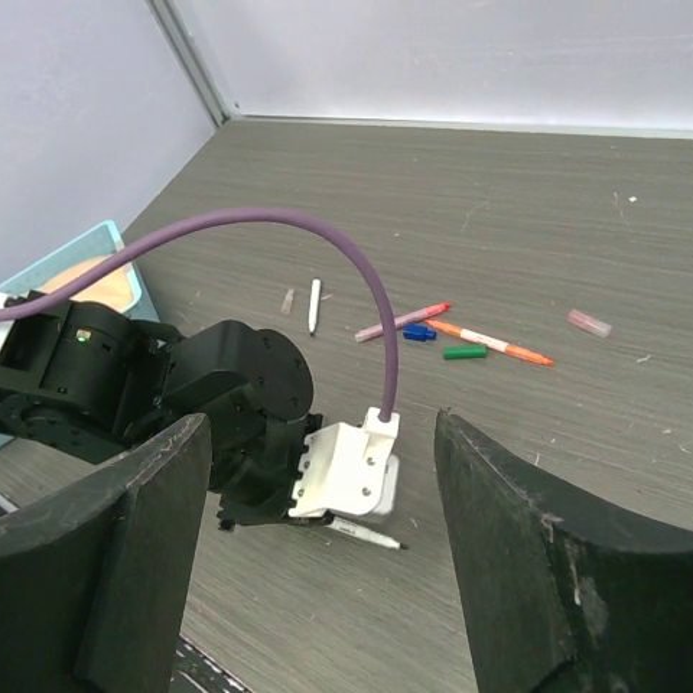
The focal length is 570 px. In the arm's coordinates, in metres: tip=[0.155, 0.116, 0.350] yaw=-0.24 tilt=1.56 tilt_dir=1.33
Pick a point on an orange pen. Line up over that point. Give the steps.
Orange pen: at (475, 338)
Where the gripper would land: (471, 667)
Offset right in the image ≈ 0.050 m
Offset up in the image ≈ 0.286 m
Image right, in the arm's axes = (cos(yaw), sin(yaw)) = (cos(-0.24), sin(-0.24)) = (0.971, -0.238)
Image up, in the arm's axes = (-sin(yaw), cos(yaw)) = (0.238, 0.971)
Move = offset right × image right + offset up × image up = 0.050 × (0.971, -0.238) + 0.286 × (0.238, 0.971) = (0.117, 0.266) m
Goal = tip + move = (0.155, 0.116) + (0.117, 0.266) = (0.272, 0.382) m
Length of the move = √(0.117² + 0.266²) = 0.291 m
Lined up to begin with (within 0.02 m)? 0.291 ≥ 0.02, so no
